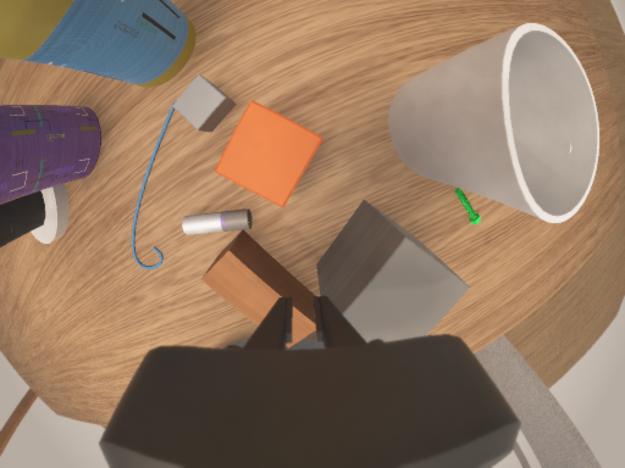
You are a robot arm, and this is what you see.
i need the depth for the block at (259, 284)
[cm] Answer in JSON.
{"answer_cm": 14.8}

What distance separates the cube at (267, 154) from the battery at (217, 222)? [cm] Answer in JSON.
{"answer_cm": 6.7}

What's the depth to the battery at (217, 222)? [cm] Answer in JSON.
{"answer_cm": 15.9}

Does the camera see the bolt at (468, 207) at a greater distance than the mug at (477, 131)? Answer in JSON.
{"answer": true}

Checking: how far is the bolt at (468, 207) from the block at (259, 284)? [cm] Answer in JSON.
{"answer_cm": 16.8}

